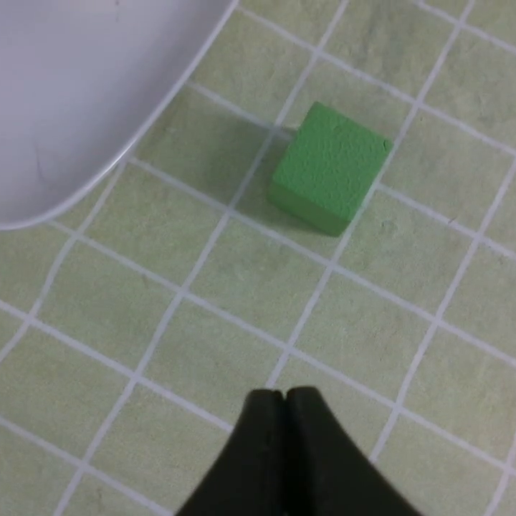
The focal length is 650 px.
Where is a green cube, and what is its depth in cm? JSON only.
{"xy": [328, 167], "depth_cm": 24.1}
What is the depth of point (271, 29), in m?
0.29
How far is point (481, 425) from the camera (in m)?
0.26
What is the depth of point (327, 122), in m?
0.24
